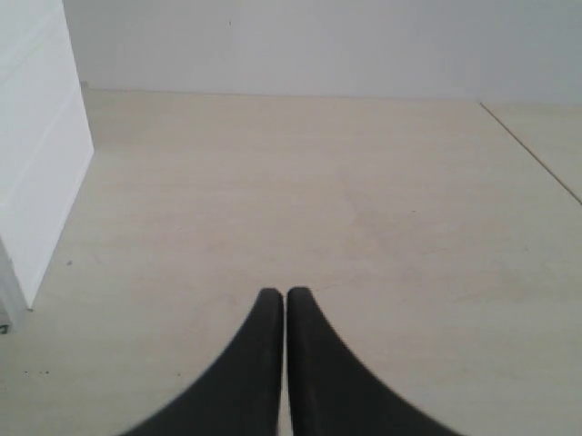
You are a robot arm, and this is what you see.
Which one's further back, the point at x=160, y=344 or the point at x=45, y=213?
The point at x=45, y=213
From the camera's point of view, which is nearer: the point at x=190, y=74 or the point at x=476, y=411?
The point at x=476, y=411
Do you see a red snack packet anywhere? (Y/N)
N
Give the pixel coordinates of the tabletop.
x=537, y=155
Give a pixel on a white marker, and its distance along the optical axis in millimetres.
Not in this picture
